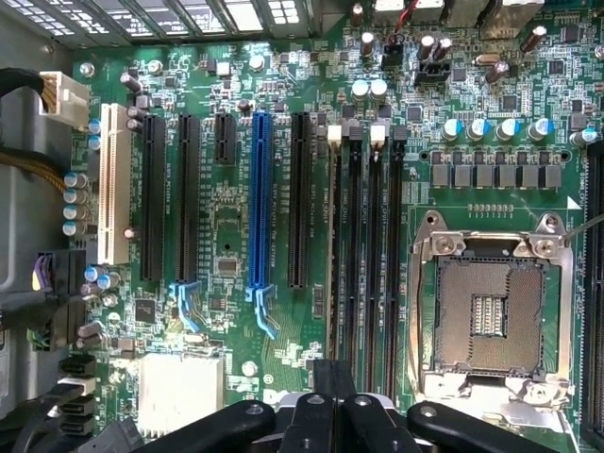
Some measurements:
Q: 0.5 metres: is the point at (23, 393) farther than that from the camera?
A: No
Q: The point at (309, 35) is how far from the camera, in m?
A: Roughly 0.196 metres
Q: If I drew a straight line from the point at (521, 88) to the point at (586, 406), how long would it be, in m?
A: Roughly 0.158 metres
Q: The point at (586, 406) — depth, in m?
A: Roughly 0.177 metres
